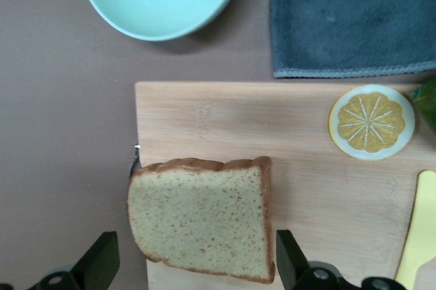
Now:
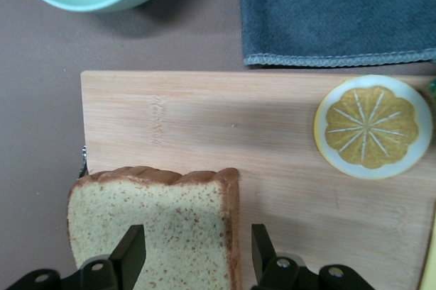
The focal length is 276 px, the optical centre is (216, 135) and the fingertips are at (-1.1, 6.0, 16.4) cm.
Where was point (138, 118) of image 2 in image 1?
[186, 119]
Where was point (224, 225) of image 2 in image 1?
[262, 199]
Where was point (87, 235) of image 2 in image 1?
[145, 215]
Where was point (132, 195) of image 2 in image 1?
[185, 180]
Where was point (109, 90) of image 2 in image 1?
[160, 97]
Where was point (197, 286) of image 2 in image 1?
[240, 248]
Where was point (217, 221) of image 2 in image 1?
[256, 197]
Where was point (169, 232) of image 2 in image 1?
[217, 208]
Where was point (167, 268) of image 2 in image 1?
[215, 236]
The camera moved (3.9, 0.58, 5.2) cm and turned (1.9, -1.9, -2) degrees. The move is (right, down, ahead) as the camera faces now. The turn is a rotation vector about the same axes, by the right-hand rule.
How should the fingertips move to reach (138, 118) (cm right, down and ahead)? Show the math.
In image 1: (186, 119)
Lens distortion: small
With the camera's turn undone = (186, 119) rotated by (-1.9, 1.9, 2) degrees = (196, 127)
Disparity in x = 196 - 138 = 58 px
Pixels from centre = 196 - 216 = -20 px
Depth = (focal length × move right - pixels from centre × move ahead) / disparity = (276 × 3.9 - (-20) × 5.2) / 58 = (1076.4 - (-104)) / 58 = 1180.4 / 58 = 20.4 cm
Right of the camera = (x - centre x) × depth / focal length = (138 - 216) × 20.4 / 276 = -5.8 cm
Down from the camera = (y - centre y) × depth / focal length = (118 - 135) × 20.4 / 276 = -1.3 cm
Offset = (right, down, depth) - fingertips = (-5.8, -1.3, 20.4) - (-1.1, 6.0, 16.4) = (-4.7, -7.3, 4.0) cm
Between the fingers? no
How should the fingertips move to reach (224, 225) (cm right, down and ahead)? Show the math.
In image 1: (262, 199)
Lens distortion: small
With the camera's turn undone = (262, 199) rotated by (-1.9, 1.9, 2) degrees = (269, 211)
Disparity in x = 269 - 224 = 45 px
Pixels from centre = 269 - 216 = 53 px
Depth = (focal length × move right - pixels from centre × move ahead) / disparity = (276 × 3.9 - 53 × 5.2) / 45 = (1076.4 - 275.6) / 45 = 800.8 / 45 = 17.8 cm
Right of the camera = (x - centre x) × depth / focal length = (224 - 216) × 17.8 / 276 = 0.5 cm
Down from the camera = (y - centre y) × depth / focal length = (225 - 135) × 17.8 / 276 = 5.8 cm
Offset = (right, down, depth) - fingertips = (0.5, 5.8, 17.8) - (-1.1, 6.0, 16.4) = (1.6, -0.2, 1.4) cm
Between the fingers? no
